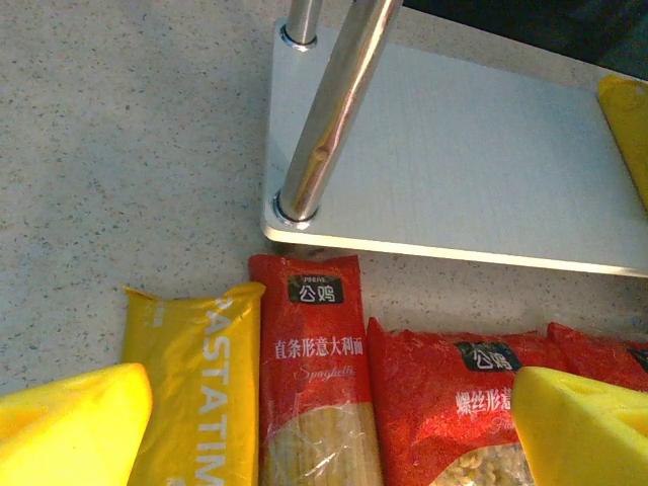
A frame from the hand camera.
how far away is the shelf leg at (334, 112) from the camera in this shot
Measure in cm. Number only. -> 18.5
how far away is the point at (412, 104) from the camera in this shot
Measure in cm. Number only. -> 32.5
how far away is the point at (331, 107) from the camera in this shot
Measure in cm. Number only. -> 18.4
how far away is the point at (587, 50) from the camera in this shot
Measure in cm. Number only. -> 53.7
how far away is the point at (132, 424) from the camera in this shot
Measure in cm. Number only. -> 8.7
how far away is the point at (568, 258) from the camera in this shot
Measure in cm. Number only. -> 30.2
